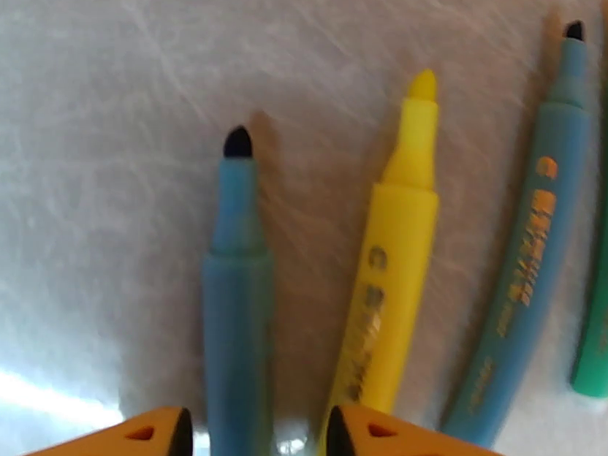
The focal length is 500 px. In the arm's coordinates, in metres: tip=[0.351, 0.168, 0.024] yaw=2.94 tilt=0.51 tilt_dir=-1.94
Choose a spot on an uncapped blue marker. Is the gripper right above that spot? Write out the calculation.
Uncapped blue marker: at (236, 278)
Going straight down, the gripper lands at: (254, 400)
Offset right in the image ≈ -0.003 m
Offset up in the image ≈ 0.028 m
Image right, in the arm's axes = (cos(yaw), sin(yaw)) = (cos(2.94), sin(2.94)) = (-0.980, 0.200)
Image up, in the arm's axes = (-sin(yaw), cos(yaw)) = (-0.200, -0.980)
Move = offset right · image right + offset up · image up = -0.003 · (-0.980, 0.200) + 0.028 · (-0.200, -0.980) = (-0.003, -0.028) m
New position = tip + move = (0.351, 0.168) + (-0.003, -0.028) = (0.348, 0.140) m
Length of the move = √((-0.003)² + (-0.028)²) = 0.028 m
Lined up (within 0.02 m)? 0.028 ≥ 0.02, so no
